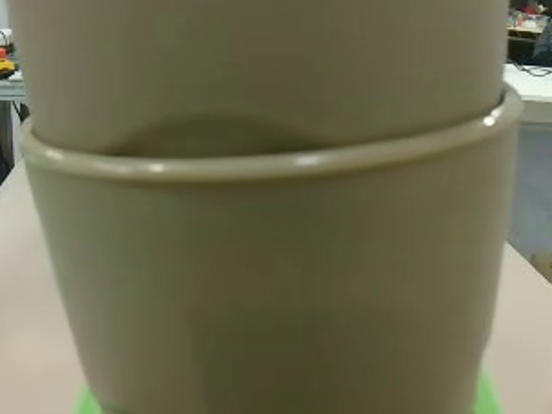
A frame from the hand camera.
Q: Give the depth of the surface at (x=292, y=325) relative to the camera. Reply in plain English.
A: The range from the camera to the surface at (x=292, y=325) is 7.1cm.
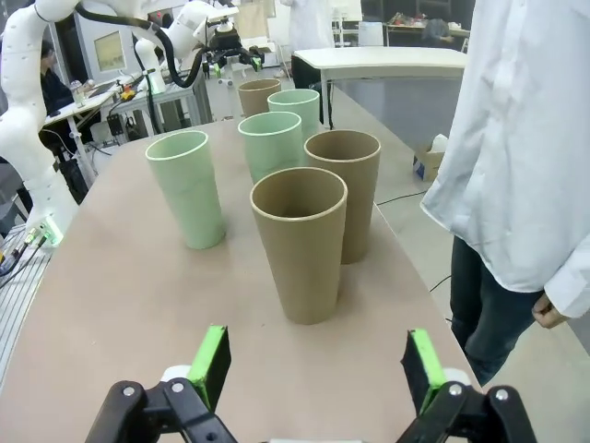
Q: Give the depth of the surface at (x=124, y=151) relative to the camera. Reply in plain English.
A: The range from the camera to the surface at (x=124, y=151) is 87.1cm.
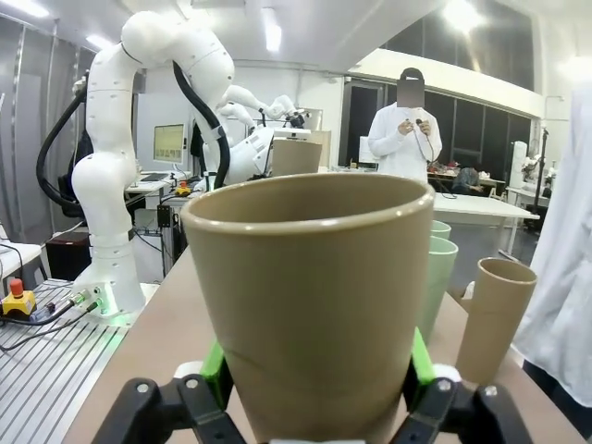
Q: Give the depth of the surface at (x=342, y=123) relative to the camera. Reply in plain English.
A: The range from the camera to the surface at (x=342, y=123) is 689.1cm.
